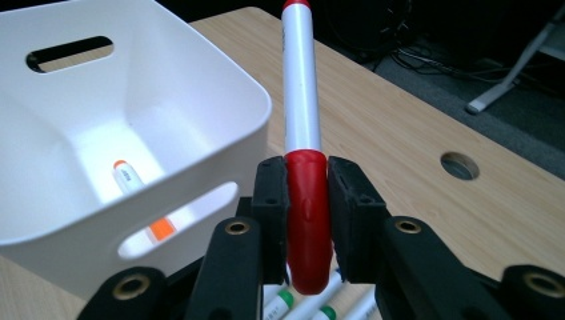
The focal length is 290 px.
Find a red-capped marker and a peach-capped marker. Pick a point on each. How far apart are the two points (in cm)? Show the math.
Red-capped marker: at (308, 235), depth ≈ 8.9 cm
Peach-capped marker: at (128, 180), depth ≈ 30.2 cm
Offset in the image plane ≈ 16.9 cm
Depth offset = 30.2 − 8.9 = 21.3 cm
Straight-line distance = √(offset in the image plane² + depth offset²) = √(16.9² + 21.3²) = 27.2 cm
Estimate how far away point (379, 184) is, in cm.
34.8
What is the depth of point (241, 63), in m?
0.504
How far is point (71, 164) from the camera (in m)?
0.327
